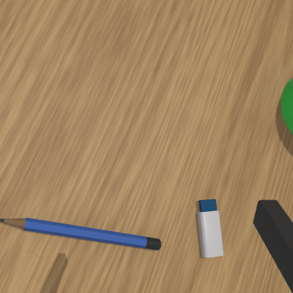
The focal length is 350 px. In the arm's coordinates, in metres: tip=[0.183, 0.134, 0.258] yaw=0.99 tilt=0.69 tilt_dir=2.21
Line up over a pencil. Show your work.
Pencil: at (84, 233)
Spot straight below the gripper: (46, 203)
Offset right in the image ≈ 0.025 m
Offset up in the image ≈ -0.020 m
Image right, in the arm's axes = (cos(yaw), sin(yaw)) = (cos(0.99), sin(0.99)) = (0.549, 0.836)
Image up, in the arm's axes = (-sin(yaw), cos(yaw)) = (-0.836, 0.549)
Move = offset right × image right + offset up × image up = 0.025 × (0.549, 0.836) + (-0.020) × (-0.836, 0.549) = (0.030, 0.010) m
Target = tip + move = (0.183, 0.134) + (0.030, 0.010) = (0.213, 0.144) m
Length of the move = √(0.030² + 0.010²) = 0.032 m
Lined up to begin with (within 0.02 m)? 0.032 ≥ 0.02, so no
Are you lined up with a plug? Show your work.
Plug: at (210, 229)
Spot straight below the gripper: (46, 203)
Offset right in the image ≈ 0.127 m
Offset up in the image ≈ -0.020 m
Image right, in the arm's axes = (cos(yaw), sin(yaw)) = (cos(0.99), sin(0.99)) = (0.549, 0.836)
Image up, in the arm's axes = (-sin(yaw), cos(yaw)) = (-0.836, 0.549)
Move = offset right × image right + offset up × image up = 0.127 × (0.549, 0.836) + (-0.020) × (-0.836, 0.549) = (0.086, 0.095) m
Target = tip + move = (0.183, 0.134) + (0.086, 0.095) = (0.269, 0.229) m
Length of the move = √(0.086² + 0.095²) = 0.128 m
Lined up (within 0.02 m)? 0.128 ≥ 0.02, so no
